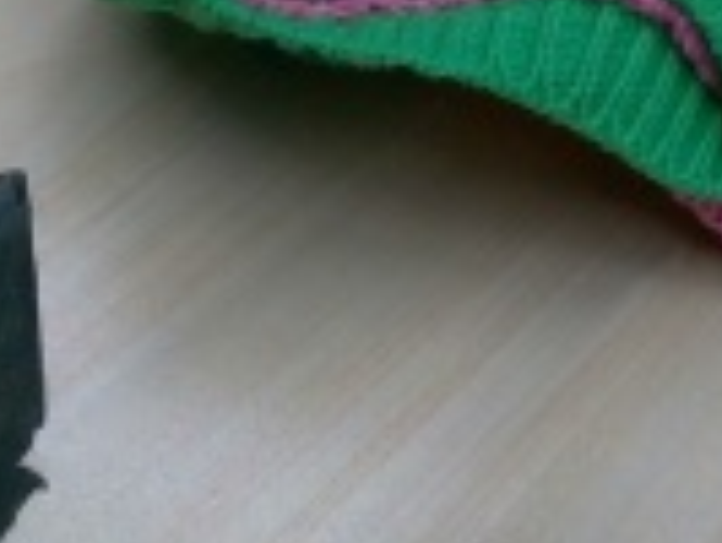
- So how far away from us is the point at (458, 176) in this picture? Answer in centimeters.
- Roughly 20.3 cm.
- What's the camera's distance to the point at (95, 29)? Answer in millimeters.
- It's roughly 212 mm from the lens.
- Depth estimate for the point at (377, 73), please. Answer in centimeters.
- The point at (377, 73) sits about 21.4 cm away.
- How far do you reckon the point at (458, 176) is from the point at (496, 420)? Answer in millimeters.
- About 46 mm.
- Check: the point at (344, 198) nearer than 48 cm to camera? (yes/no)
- yes
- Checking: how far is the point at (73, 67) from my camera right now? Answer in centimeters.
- Somewhere near 20.7 cm.
